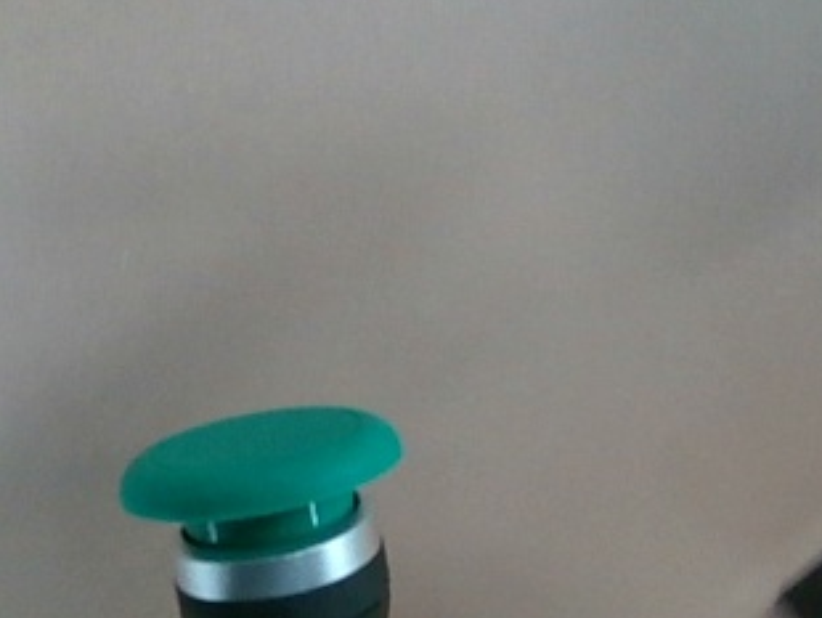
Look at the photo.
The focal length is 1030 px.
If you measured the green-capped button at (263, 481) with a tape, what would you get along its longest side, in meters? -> 0.036 m
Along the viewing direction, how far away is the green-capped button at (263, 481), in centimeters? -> 13.3 cm
